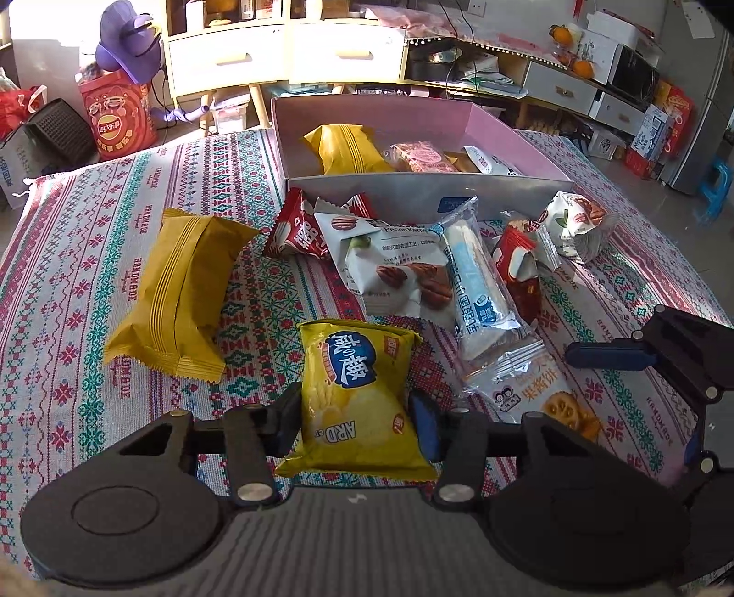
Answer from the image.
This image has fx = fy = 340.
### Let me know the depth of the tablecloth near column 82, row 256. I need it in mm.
207

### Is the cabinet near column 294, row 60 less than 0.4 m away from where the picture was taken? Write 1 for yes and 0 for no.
0

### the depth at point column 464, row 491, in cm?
6

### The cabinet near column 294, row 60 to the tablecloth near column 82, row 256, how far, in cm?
98

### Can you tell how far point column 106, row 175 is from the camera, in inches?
11

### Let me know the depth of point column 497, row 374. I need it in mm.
158

